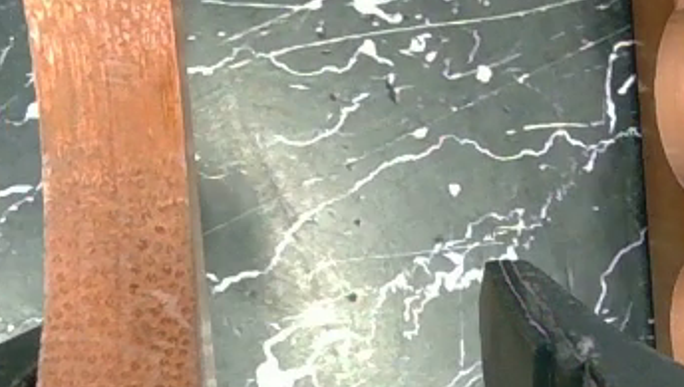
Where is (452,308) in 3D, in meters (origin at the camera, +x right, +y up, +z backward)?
(0.045, -0.047, -0.352)

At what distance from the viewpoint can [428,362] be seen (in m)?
0.351

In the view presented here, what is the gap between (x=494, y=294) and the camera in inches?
5.12

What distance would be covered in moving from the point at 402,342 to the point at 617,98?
138 mm

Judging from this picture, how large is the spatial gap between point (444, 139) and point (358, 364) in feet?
0.316

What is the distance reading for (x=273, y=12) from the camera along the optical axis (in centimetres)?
33.4

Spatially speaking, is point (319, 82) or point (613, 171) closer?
point (319, 82)

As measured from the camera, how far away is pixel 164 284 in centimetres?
8.7

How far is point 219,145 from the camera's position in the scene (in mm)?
333

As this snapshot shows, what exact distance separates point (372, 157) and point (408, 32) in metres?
0.052

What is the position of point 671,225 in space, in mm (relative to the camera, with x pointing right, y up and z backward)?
(132, -13, -341)

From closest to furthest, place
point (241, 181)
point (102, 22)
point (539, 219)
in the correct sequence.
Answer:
point (102, 22), point (241, 181), point (539, 219)

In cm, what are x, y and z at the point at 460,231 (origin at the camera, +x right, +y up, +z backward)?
(4.9, -1.5, -35.2)

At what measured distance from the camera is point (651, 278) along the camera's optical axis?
367 mm

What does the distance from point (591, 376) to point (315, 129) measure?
256 mm

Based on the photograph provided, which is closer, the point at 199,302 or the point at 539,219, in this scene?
the point at 199,302

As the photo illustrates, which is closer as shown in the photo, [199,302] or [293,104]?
[199,302]

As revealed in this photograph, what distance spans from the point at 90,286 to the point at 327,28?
0.863 feet

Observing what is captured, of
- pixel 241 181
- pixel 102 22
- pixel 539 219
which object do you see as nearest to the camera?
pixel 102 22

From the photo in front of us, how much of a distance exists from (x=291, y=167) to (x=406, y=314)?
0.248 feet

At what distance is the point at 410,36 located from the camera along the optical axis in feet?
1.131

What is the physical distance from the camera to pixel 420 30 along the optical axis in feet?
1.133

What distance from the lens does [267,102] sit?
335 mm
